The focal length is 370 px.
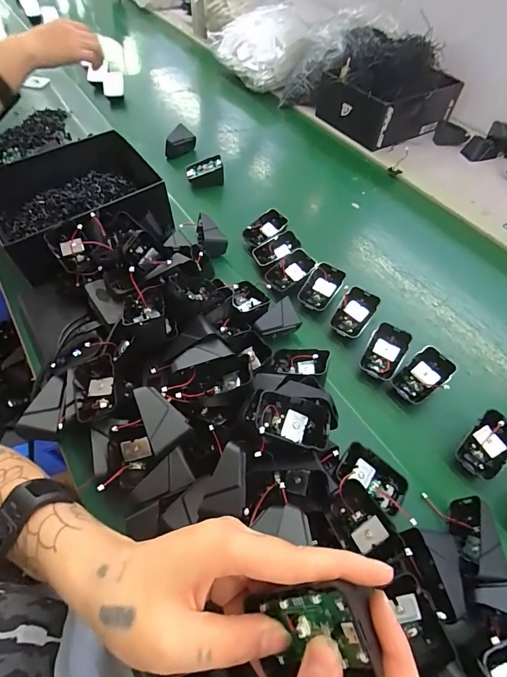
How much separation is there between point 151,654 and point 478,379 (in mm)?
456

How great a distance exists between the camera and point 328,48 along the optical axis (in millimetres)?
819

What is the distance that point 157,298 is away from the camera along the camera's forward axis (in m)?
0.434

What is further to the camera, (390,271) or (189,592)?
(390,271)

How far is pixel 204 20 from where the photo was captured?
1092 mm

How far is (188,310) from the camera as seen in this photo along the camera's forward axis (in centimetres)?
42.0

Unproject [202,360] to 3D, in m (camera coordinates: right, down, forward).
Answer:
(-0.052, 0.022, 0.380)

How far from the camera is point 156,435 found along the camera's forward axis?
1.135 ft

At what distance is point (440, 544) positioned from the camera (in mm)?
328

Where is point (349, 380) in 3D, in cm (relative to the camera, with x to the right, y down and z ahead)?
(12.1, 5.3, 46.9)

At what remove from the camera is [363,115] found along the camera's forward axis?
0.747 metres

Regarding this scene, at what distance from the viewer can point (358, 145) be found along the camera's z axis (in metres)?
0.773

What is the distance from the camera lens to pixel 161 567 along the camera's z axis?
7.37 inches

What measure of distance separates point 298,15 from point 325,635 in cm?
118.7

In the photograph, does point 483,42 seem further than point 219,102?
No

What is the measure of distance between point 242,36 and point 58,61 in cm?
47.8

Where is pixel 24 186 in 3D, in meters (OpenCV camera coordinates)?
(-0.358, -0.237, 0.583)

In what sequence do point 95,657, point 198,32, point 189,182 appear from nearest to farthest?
point 95,657 → point 189,182 → point 198,32

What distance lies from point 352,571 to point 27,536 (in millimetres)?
205

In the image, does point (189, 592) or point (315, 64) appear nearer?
point (189, 592)

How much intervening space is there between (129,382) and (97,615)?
276mm

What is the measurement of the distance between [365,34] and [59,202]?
75.9 cm

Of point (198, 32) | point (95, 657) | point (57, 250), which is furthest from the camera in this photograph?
point (198, 32)
